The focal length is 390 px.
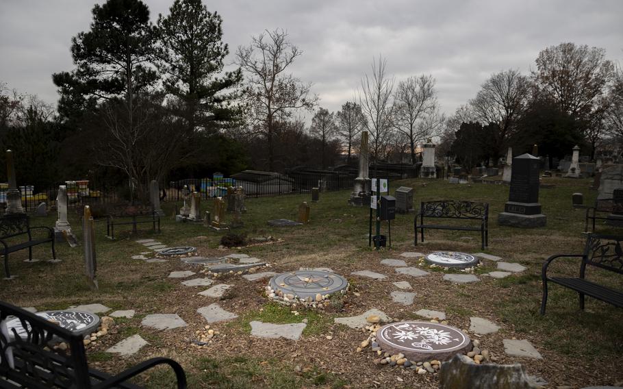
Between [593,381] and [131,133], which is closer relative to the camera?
[593,381]

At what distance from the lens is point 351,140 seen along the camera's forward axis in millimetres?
40438

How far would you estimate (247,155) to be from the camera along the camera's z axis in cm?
3044

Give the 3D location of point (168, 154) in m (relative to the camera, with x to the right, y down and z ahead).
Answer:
(-5.65, -1.59, 15.41)

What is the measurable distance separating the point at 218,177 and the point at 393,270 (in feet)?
60.3

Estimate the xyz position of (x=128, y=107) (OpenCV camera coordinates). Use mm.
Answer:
(-6993, -3333, 14867)

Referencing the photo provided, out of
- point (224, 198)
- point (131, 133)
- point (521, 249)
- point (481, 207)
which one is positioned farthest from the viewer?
point (224, 198)

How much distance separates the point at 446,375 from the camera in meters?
2.78

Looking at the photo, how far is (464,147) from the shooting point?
36125 mm

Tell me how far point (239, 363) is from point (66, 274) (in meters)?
4.71

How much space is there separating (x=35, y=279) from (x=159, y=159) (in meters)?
9.47

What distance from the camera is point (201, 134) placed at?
18938 mm

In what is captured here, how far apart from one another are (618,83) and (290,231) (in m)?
21.5

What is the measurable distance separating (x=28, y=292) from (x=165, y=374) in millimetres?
3654

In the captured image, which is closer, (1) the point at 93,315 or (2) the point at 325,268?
(1) the point at 93,315

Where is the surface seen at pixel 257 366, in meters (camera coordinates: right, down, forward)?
(-0.47, 1.48, 3.37)

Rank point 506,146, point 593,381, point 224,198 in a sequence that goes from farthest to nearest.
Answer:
point 506,146, point 224,198, point 593,381

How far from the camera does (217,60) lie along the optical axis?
23.1 metres

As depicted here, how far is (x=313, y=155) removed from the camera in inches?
1528

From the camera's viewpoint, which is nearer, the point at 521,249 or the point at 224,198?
the point at 521,249

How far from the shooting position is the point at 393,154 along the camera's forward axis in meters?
47.9

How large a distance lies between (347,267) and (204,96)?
18.6 meters

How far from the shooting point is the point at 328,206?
15.9 m
